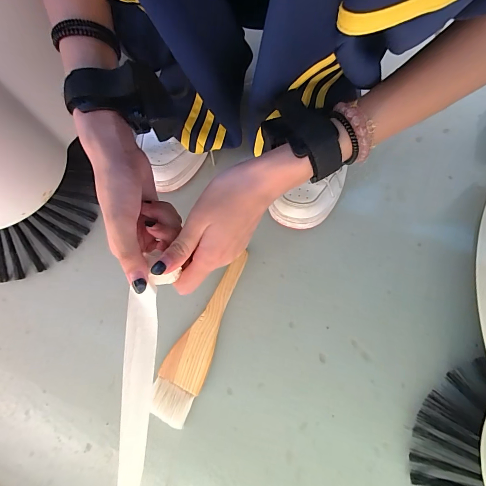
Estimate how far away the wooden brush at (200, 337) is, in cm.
35.2
